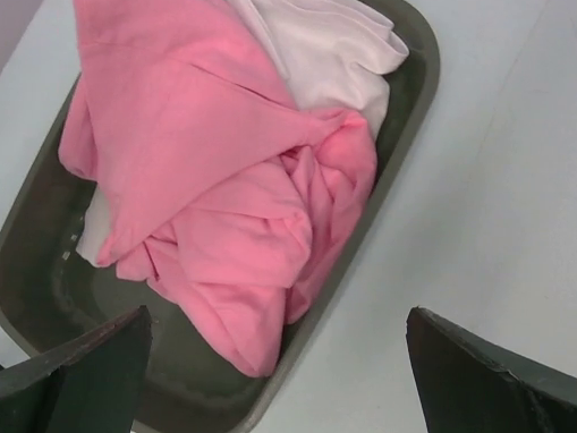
**Question:** Is the closest approach of the TCP's axis to the pink cloth at (237, 190) within 0.05 metres? Format: JSON
**Answer:** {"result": false}

**Question:** How far is the pink cloth at (237, 190) beyond where the jaws currently end, along the gripper axis? I need it in meters. Format: JSON
**Answer:** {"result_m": 0.169}

**Question:** For alignment with the gray tray at (48, 297), what lateral step should the arm take? I need it in meters. Format: JSON Count right as positive.
**Answer:** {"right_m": -0.208}

